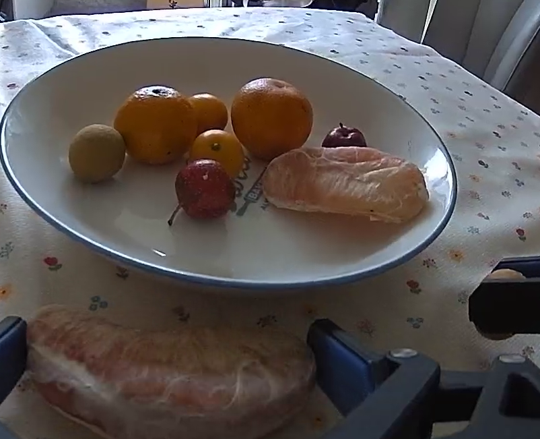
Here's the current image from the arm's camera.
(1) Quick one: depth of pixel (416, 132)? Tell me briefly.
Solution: Pixel (416, 132) appears at a camera distance of 25.0cm.
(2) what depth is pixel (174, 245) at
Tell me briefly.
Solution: Pixel (174, 245) has a depth from the camera of 20.0cm.
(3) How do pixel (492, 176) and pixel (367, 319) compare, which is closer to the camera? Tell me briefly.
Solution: In the depth comparison of pixel (492, 176) and pixel (367, 319), the closer one is pixel (367, 319).
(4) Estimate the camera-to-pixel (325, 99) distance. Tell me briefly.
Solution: The distance between the lens and pixel (325, 99) is 28.6cm.
